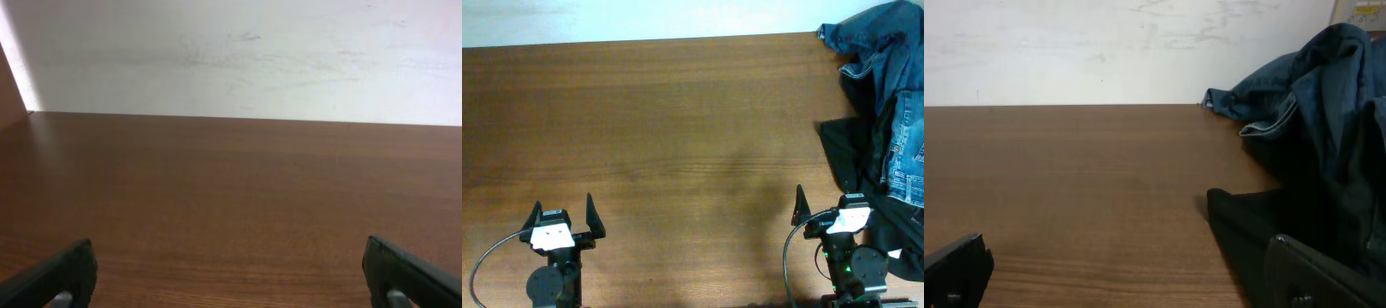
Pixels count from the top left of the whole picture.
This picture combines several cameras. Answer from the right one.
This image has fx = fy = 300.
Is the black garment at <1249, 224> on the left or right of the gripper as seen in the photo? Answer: Right, I think.
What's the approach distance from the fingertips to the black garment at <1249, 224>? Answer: About 0.169 meters.
